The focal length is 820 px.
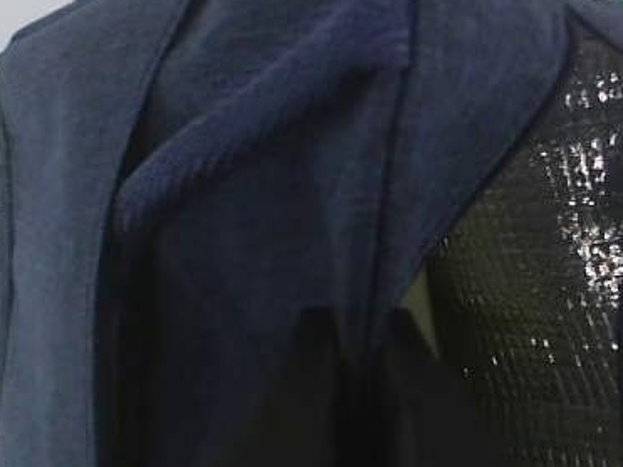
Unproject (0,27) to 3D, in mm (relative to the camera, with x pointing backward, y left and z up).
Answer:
(-265, 100, 66)

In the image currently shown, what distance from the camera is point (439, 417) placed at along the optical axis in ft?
0.291

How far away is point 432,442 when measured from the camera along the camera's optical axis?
0.084m

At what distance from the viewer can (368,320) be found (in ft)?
0.354

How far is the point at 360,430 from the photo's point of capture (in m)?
0.101

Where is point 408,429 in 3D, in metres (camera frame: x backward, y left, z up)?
(-0.086, -0.010, -0.020)

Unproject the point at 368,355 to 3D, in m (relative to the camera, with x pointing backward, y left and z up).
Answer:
(-0.102, -0.007, -0.015)

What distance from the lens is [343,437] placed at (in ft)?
0.301

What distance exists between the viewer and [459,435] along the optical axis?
86mm

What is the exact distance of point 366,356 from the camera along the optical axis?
0.102 meters

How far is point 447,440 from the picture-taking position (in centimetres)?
8.4

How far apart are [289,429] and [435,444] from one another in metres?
0.015

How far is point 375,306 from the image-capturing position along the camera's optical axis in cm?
10.4
